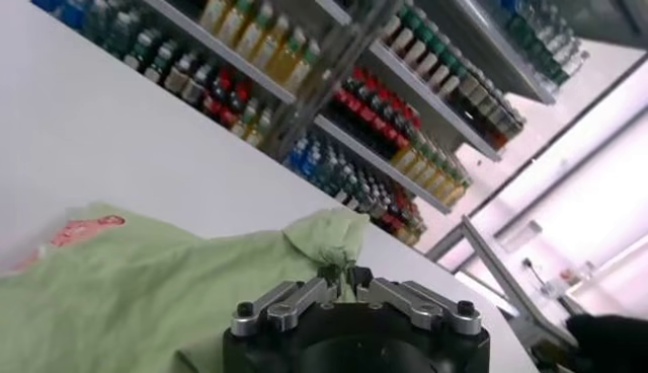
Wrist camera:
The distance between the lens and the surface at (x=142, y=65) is 3.9ft.
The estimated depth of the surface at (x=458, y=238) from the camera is 5.1ft.
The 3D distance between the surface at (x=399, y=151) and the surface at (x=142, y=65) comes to 3.6ft.
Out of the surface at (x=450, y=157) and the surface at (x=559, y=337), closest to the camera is the surface at (x=559, y=337).
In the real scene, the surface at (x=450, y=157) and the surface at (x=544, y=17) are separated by 2.2ft, point to point.
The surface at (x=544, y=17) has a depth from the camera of 4.5ft.
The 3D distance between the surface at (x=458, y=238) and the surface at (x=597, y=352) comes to 2.1ft.
